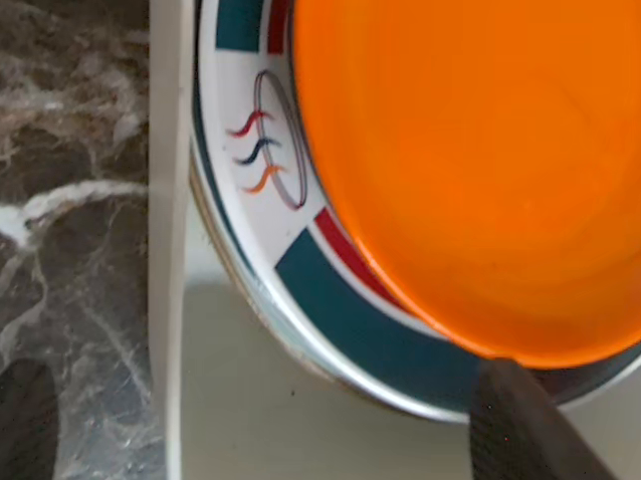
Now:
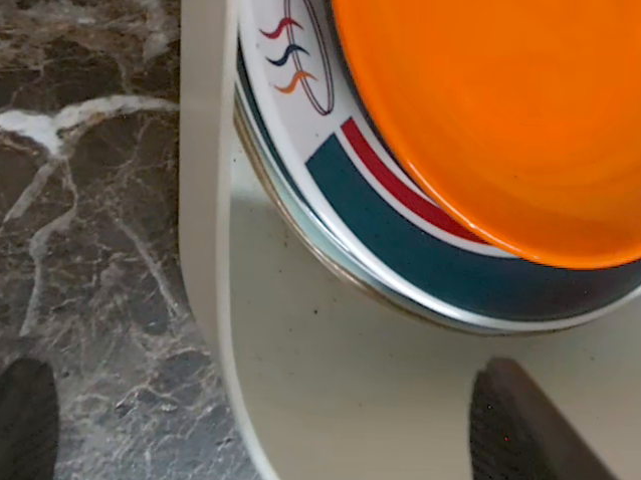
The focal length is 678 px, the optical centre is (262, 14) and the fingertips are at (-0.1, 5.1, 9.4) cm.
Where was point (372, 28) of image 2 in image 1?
[343, 127]
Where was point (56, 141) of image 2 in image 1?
[24, 232]
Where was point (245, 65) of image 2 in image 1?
[210, 165]
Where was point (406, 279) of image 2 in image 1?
[374, 376]
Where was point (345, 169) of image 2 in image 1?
[315, 264]
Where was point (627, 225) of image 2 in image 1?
[609, 320]
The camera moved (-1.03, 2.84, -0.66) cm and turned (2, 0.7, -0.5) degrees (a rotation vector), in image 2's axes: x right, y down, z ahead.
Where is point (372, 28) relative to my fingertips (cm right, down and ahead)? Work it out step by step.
Same point in image 1: (343, 127)
Lens distortion: small
Corrected for the turn = (343, 127) rotated by (-2, -0.7, 0.5) degrees = (334, 152)
Disparity in y = 152 - 28 = 124 px
Pixels from centre = 152 - 14 = 138 px
Depth = (focal length * move down - pixels from centre * move ahead) / disparity = (678 * 2.84 - 138 * (-0.66)) / 124 = (1925.52 - (-91.08)) / 124 = 2016.6 / 124 = 16.3 cm
Right of the camera = (x - centre x) * depth / focal length = (372 - 262) * 16.3 / 678 = 2.6 cm
Down from the camera = (y - centre y) * depth / focal length = (28 - 14) * 16.3 / 678 = 0.3 cm
Offset = (right, down, depth) - fingertips = (2.6, 0.3, 16.3) - (-0.1, 5.1, 9.4) = (2.7, -4.8, 6.9) cm
Between the fingers? no
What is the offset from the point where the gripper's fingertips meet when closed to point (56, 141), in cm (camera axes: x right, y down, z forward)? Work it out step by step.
Same point in image 1: (24, 232)
Lens distortion: small
Corrected for the turn = (24, 232) rotated by (-2, -0.7, 0.5) degrees = (10, 257)
Disparity in y = 257 - 141 = 116 px
Pixels from centre = 257 - 14 = 243 px
Depth = (focal length * move down - pixels from centre * move ahead) / disparity = (678 * 2.84 - 243 * (-0.66)) / 116 = (1925.52 - (-160.38)) / 116 = 2085.9 / 116 = 18.0 cm
Right of the camera: about -5.5 cm
Down from the camera: about 3.1 cm
Offset = (right, down, depth) - fingertips = (-5.5, 3.1, 18.0) - (-0.1, 5.1, 9.4) = (-5.4, -2.0, 8.6) cm
Between the fingers? no
